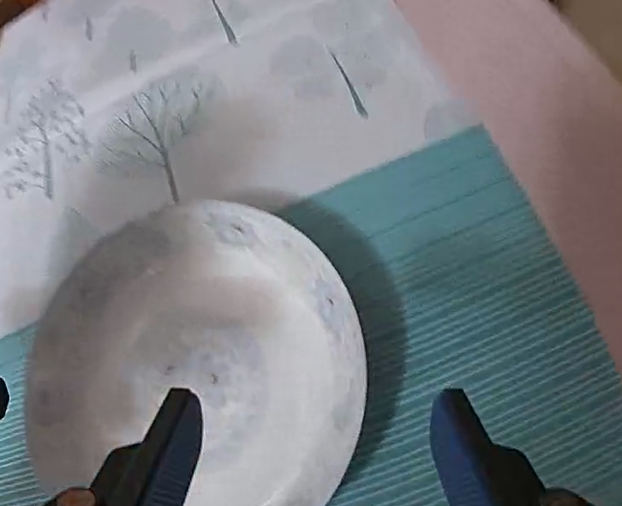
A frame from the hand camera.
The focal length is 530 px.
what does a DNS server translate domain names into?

IP addresses

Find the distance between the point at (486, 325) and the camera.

~0.221 m

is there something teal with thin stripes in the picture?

Yes, there's a teal striped surface, like a mat or cloth.

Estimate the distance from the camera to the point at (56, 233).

~0.313 m

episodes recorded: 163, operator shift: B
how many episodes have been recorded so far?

163 episodes have been recorded.

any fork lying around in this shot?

No, there's no fork in view.

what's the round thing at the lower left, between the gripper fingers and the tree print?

a white plate or shallow bowl

